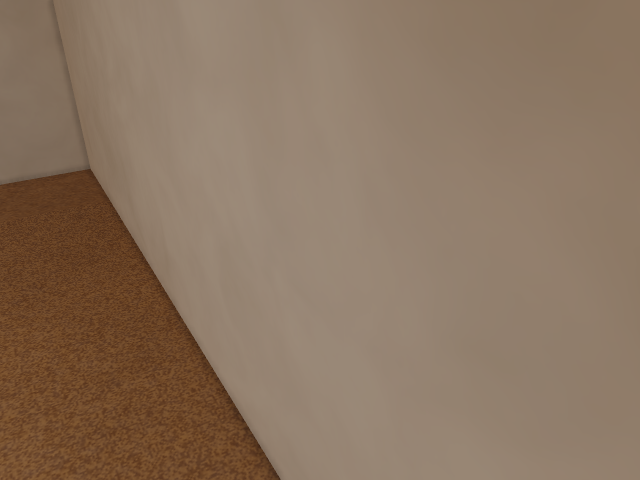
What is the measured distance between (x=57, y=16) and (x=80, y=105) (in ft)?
1.724

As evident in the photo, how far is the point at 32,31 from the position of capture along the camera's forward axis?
3119 millimetres

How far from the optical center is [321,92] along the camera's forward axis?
777 mm

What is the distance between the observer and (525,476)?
0.605 meters

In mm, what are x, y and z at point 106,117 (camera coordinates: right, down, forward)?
(-1036, -594, 2508)

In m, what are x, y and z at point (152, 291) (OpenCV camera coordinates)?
(-0.750, 0.231, 2.314)

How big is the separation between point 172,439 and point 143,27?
4.121 ft

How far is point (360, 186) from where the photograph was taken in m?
0.750

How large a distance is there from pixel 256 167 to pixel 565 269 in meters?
0.704

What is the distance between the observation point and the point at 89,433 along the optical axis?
64.13 inches

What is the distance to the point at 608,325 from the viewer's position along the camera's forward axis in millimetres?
463

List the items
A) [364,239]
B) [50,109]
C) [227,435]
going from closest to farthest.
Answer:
[364,239] → [227,435] → [50,109]

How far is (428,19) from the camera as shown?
55.6 centimetres

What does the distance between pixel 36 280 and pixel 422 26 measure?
2350mm

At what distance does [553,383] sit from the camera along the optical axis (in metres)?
0.534

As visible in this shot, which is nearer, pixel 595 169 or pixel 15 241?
pixel 595 169

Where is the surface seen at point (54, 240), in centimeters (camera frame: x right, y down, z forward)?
(-139.8, 0.3, 272.1)

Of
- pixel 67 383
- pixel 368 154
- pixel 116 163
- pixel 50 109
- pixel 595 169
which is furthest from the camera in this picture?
pixel 50 109

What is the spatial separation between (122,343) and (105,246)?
831mm

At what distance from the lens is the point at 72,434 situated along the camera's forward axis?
1.625m

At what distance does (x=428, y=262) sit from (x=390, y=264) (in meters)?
0.084

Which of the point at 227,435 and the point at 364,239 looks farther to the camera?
the point at 227,435

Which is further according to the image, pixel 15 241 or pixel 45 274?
pixel 15 241
